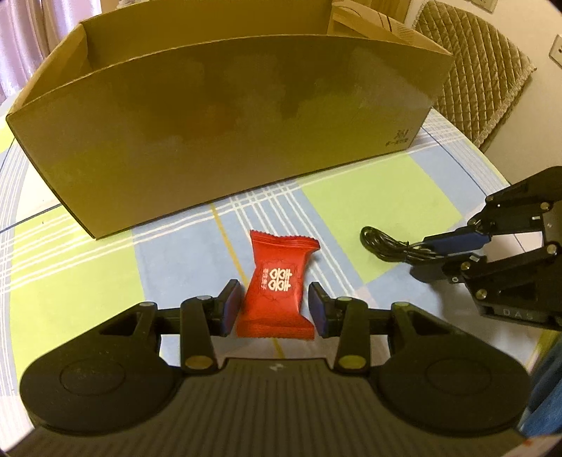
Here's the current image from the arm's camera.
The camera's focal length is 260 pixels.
Please report the distance between the lens and pixel (230, 55). Round it.
11 cm.
Tell me how far into the scene pixel (98, 50) sits, measured from the camera. Round it.
20 cm.
Depth-wise, which is further back, pixel (83, 380) or pixel (281, 224)?
Pixel (281, 224).
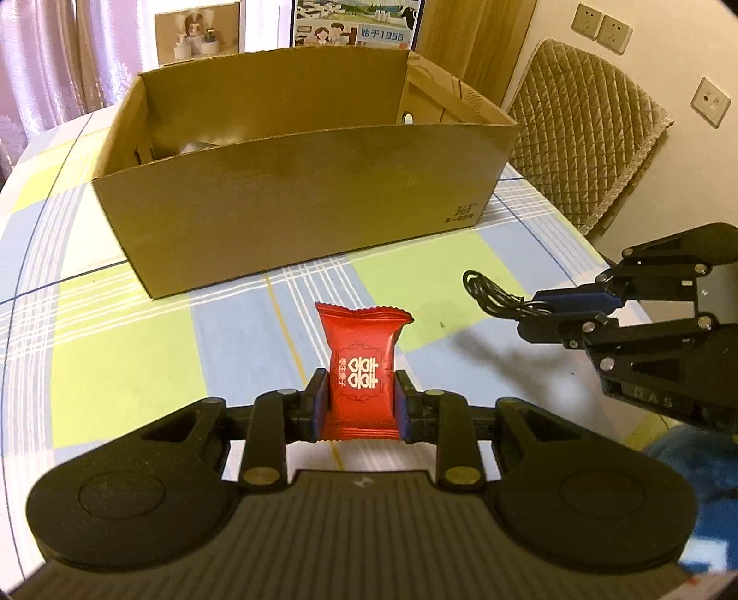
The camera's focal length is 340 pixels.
Please report the distance between the lens and pixel (352, 251). Round it.
31 cm.
Tell me how far into the scene pixel (263, 472) sits, measured from the camera. Round it.
6 cm.
Depth-wise, which is further back, pixel (455, 428) or pixel (656, 281)?
Pixel (656, 281).
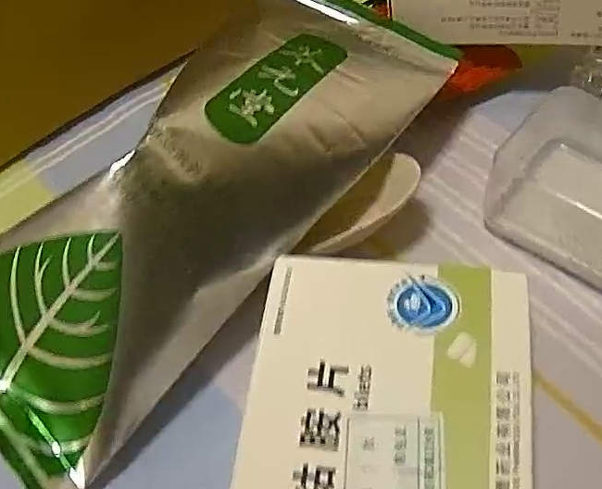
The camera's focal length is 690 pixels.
Please report the distance between the lens and pixel (180, 478). Round it.
18 cm.
Tell me how far into the scene pixel (491, 349) sits, measured from the camera. Round it.
15 cm.
